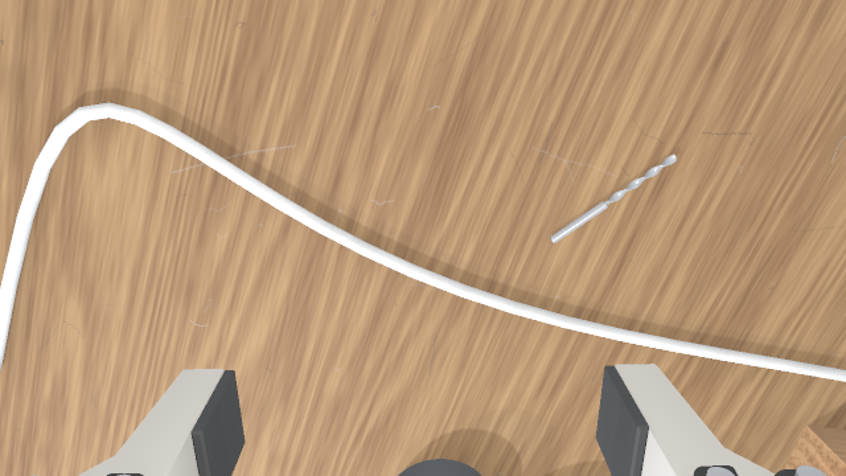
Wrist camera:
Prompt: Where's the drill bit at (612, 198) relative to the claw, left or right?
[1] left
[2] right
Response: 2

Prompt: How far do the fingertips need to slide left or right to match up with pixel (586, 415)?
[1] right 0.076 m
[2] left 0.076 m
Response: 1

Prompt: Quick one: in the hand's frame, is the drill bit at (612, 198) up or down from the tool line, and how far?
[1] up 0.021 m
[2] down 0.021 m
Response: 1

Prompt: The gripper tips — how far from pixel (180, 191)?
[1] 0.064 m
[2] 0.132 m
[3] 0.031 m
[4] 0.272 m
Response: 2

